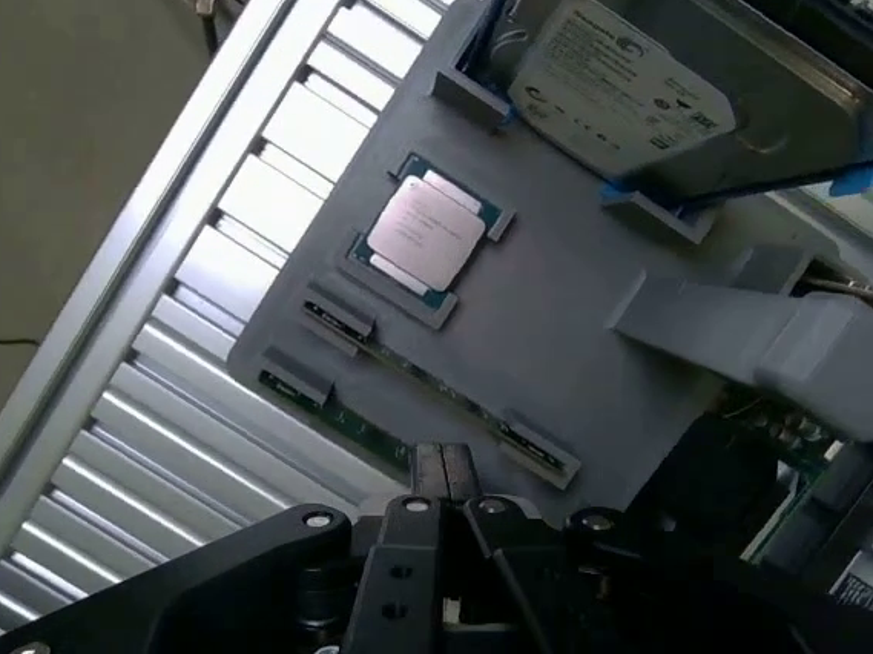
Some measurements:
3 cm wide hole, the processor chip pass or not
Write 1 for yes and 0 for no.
0
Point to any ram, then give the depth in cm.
(433, 387), 27.2 cm
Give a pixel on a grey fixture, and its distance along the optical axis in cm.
(565, 333), 28.2 cm
